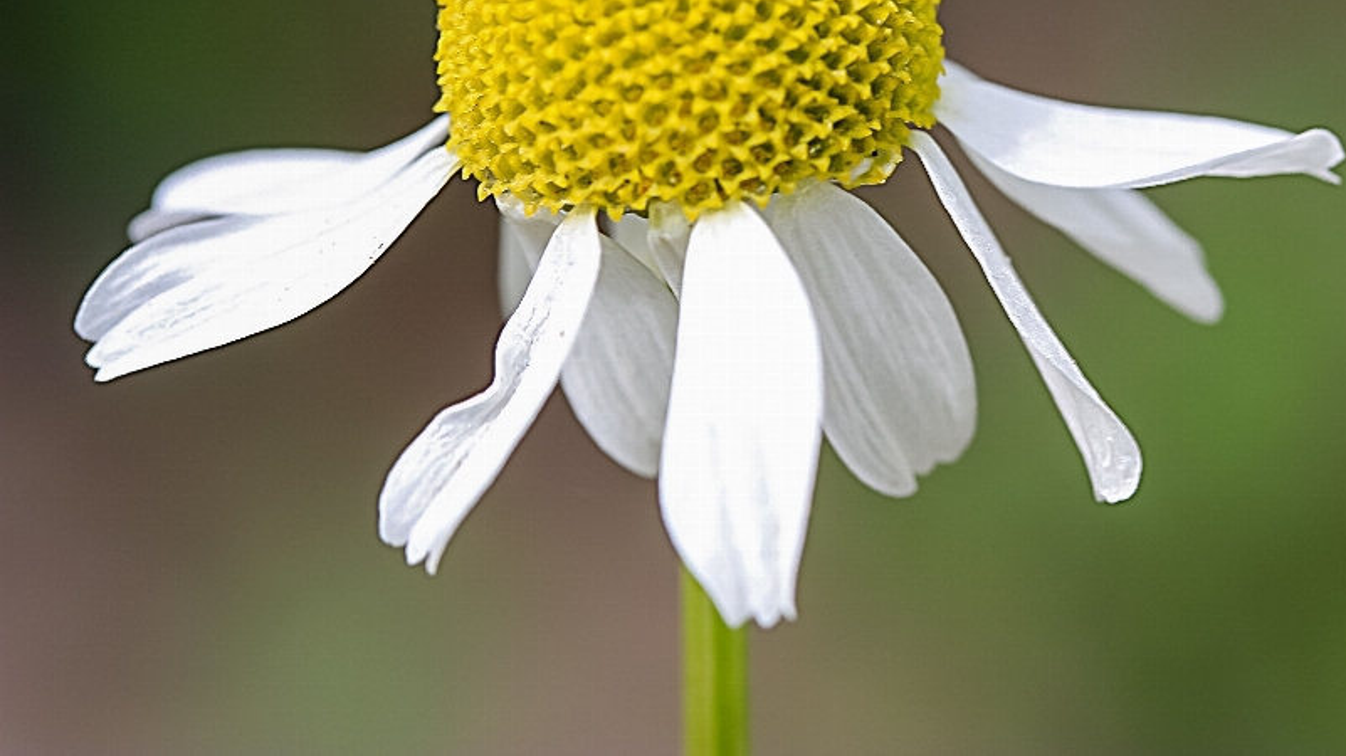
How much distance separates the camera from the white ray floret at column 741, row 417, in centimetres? 4.2 centimeters.
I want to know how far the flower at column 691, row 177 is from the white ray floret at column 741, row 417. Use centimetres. 0.5 centimeters.
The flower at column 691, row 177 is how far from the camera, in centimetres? 4.5 centimeters.
